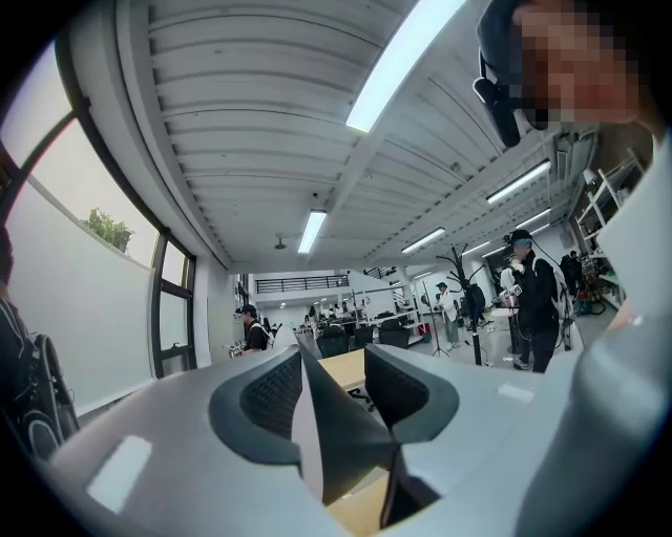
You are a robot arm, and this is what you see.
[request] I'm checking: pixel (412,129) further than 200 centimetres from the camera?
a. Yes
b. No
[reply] b
